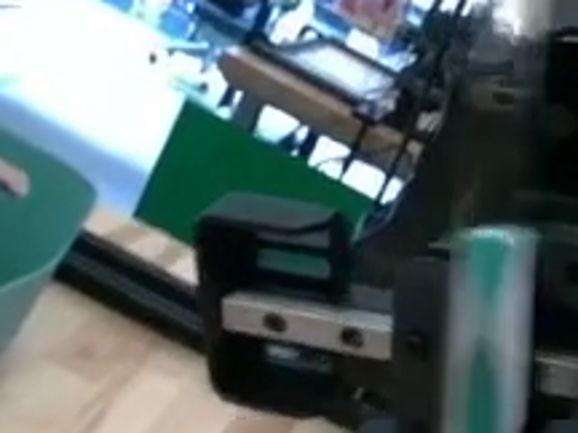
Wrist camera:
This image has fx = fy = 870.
please estimate depth for pixel (x=215, y=319)
A rough figure will do. Don't use digits.
twenty-two centimetres
Tell me if pixel (x=250, y=153) is beyond 100 centimetres from the camera. (yes/no)
yes
Depth order question: does pixel (x=143, y=94) come after pixel (x=151, y=193) going away from the camera? (yes/no)
yes
At what distance from the camera does pixel (x=260, y=132) appear? A rough figure will do. Don't use digits.
one hundred ninety-nine centimetres
Which is the more faraway one, pixel (x=92, y=9) or pixel (x=234, y=129)?
pixel (x=92, y=9)
